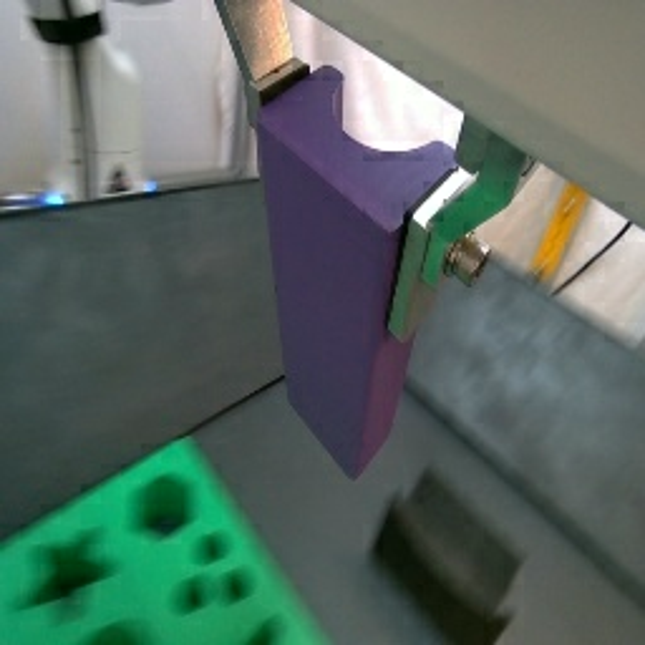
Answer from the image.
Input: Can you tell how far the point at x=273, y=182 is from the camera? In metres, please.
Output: Approx. 0.140 m.
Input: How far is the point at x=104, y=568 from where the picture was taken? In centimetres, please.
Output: Approx. 30.2 cm.
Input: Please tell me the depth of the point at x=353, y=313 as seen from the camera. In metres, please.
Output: Approx. 0.141 m.
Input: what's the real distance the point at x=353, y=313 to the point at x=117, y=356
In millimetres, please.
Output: Approx. 348 mm.
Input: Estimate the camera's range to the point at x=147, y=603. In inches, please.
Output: Approx. 11.3 in.
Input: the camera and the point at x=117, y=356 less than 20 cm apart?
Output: No.
